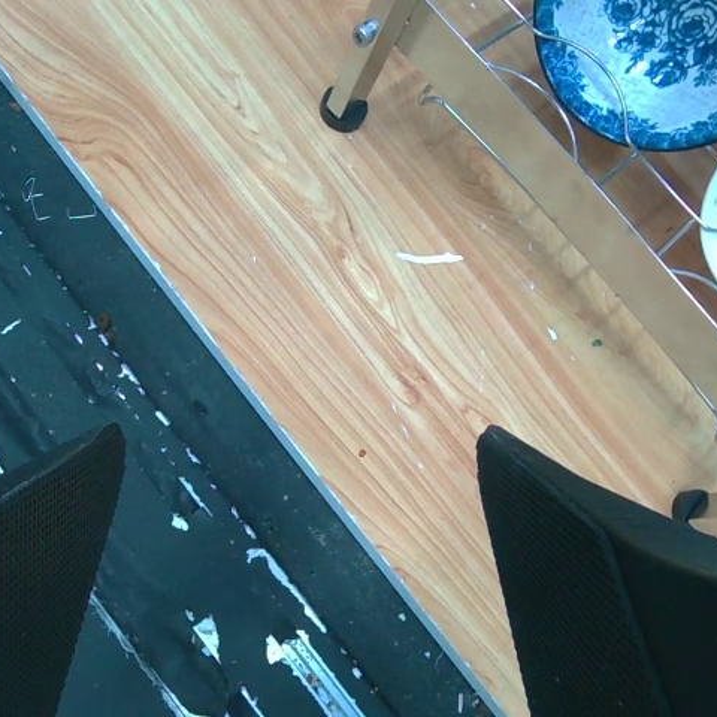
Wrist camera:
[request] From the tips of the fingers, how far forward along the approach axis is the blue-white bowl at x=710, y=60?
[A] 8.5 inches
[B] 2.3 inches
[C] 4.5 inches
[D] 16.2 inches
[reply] A
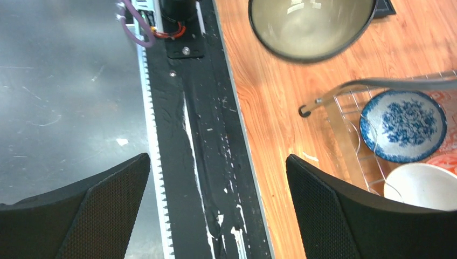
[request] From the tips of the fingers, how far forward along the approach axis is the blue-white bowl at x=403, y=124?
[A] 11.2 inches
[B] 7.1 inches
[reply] B
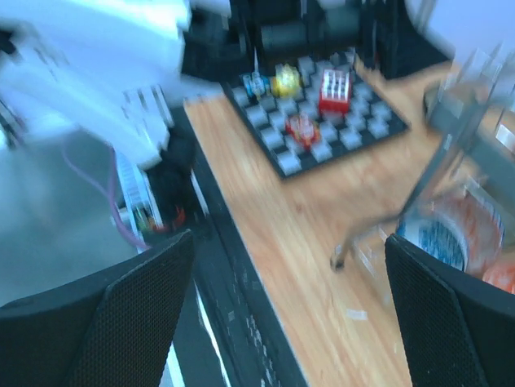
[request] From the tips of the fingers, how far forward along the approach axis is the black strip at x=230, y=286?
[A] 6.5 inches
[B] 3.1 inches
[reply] A
